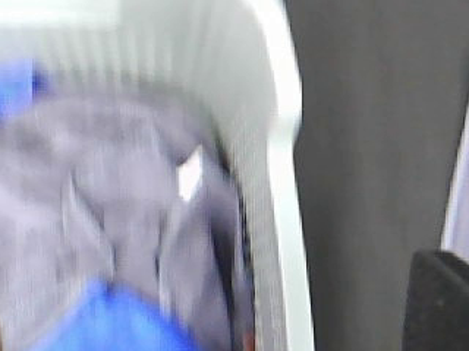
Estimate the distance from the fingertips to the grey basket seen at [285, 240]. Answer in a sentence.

The straight-line distance between the gripper tips and the grey basket seen at [285, 240] is 19.9 cm.

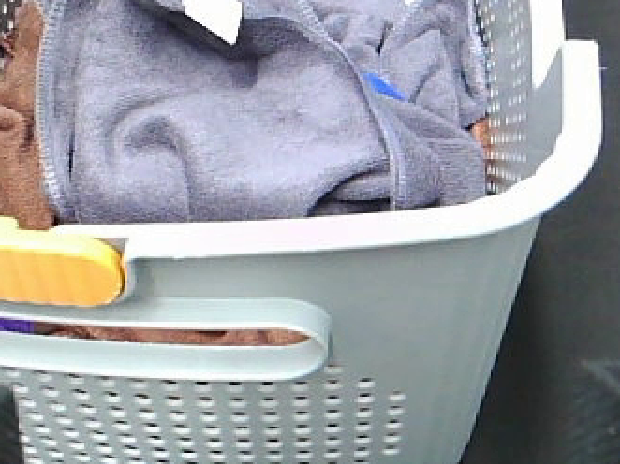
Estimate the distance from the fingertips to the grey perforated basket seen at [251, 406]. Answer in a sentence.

The straight-line distance between the gripper tips and the grey perforated basket seen at [251, 406] is 18.0 cm.

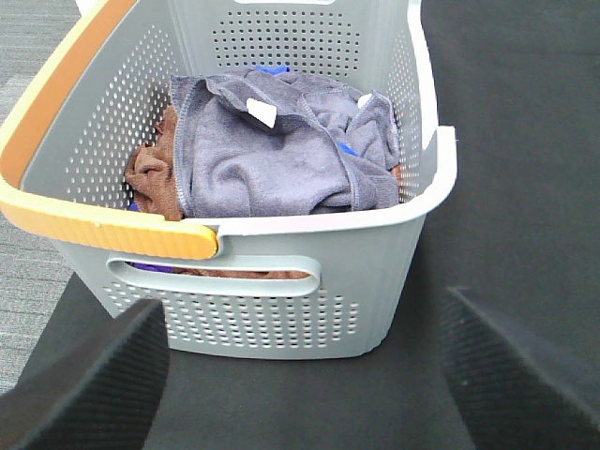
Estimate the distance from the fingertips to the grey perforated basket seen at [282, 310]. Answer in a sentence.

The straight-line distance between the gripper tips and the grey perforated basket seen at [282, 310] is 18.1 cm.

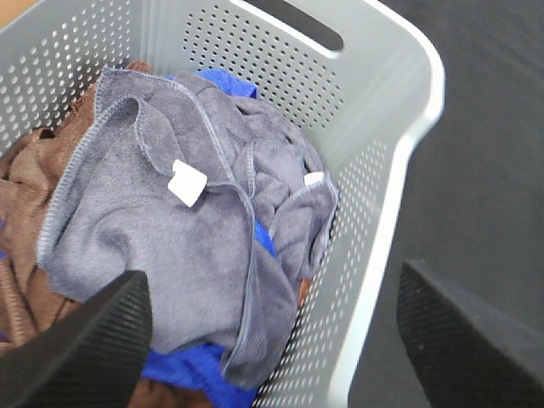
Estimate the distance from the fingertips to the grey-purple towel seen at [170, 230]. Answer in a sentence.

The straight-line distance between the gripper tips and the grey-purple towel seen at [170, 230] is 20.0 cm.

